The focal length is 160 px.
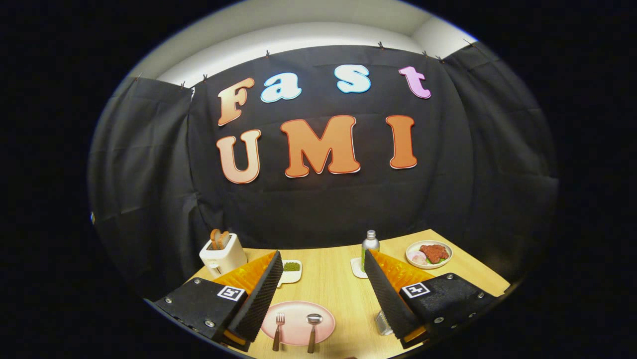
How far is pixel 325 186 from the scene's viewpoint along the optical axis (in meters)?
0.77

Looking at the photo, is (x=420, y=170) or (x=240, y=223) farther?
(x=240, y=223)

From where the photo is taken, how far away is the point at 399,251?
0.58 metres

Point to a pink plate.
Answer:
[297, 313]

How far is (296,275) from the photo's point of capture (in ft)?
1.61

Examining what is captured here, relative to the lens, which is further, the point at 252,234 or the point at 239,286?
the point at 252,234

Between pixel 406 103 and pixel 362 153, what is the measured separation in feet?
1.41

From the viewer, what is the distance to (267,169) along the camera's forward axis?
2.558 ft

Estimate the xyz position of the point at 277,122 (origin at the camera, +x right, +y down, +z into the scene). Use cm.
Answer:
(-22.5, -36.8, 74.5)

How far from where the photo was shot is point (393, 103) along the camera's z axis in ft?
2.28

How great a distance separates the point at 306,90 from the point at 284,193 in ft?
2.06

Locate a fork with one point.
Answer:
[279,323]

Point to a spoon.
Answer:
(313,330)

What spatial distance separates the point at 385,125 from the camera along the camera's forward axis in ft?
2.35

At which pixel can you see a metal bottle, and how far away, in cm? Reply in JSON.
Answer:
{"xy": [370, 244], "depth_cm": 45.4}

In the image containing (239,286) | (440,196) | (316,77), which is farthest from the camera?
(440,196)

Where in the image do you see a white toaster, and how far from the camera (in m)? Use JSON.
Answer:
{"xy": [223, 255], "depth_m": 0.411}

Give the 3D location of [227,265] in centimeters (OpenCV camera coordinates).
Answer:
(-31.4, 30.1, 41.1)

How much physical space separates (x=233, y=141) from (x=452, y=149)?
1.25 m

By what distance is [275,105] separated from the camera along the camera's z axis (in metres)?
0.73

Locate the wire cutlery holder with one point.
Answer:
(383, 323)

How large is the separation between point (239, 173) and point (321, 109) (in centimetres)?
57.2

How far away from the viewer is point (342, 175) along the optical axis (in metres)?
0.76
